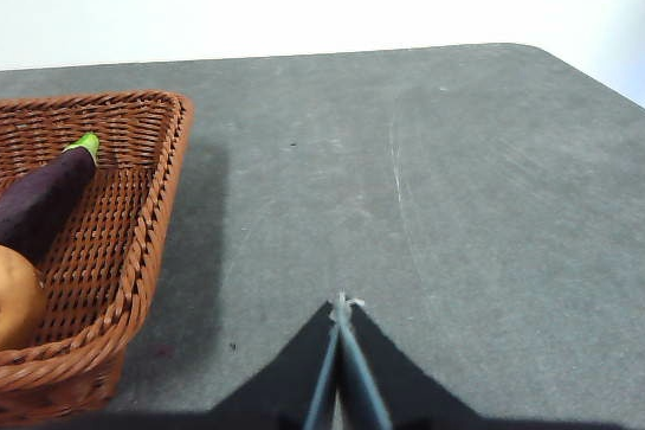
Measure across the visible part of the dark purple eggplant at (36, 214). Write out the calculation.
True size ~ 4.3 cm
Edge pixels: (12, 183), (55, 238)
Apparent size = sqrt((55 - 12)**2 + (238 - 183)**2) = 70 px
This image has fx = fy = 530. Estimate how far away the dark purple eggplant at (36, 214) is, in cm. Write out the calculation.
Distance = focal length * true size / apparent size = 530 * 4.3 / 70 = 32.6 cm
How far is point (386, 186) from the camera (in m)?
0.44
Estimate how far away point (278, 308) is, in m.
0.32
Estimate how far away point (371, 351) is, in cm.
9.9
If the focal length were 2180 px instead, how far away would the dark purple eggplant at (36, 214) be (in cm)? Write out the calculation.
Distance = focal length * true size / apparent size = 2180 * 4.3 / 70 = 133.9 cm
